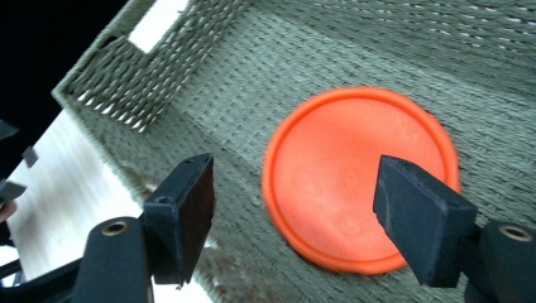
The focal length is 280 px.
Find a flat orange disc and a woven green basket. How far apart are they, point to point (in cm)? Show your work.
Flat orange disc: at (359, 177), depth ≈ 22.4 cm
Woven green basket: at (304, 57), depth ≈ 30.5 cm
Offset in the image plane ≈ 13.1 cm
Depth offset = 30.5 - 22.4 = 8.1 cm
Total distance = √(offset in the image plane² + depth offset²) = √(13.1² + 8.1²) = 15.4 cm
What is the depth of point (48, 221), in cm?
39.7
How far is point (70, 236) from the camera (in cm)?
36.7
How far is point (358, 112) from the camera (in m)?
0.240
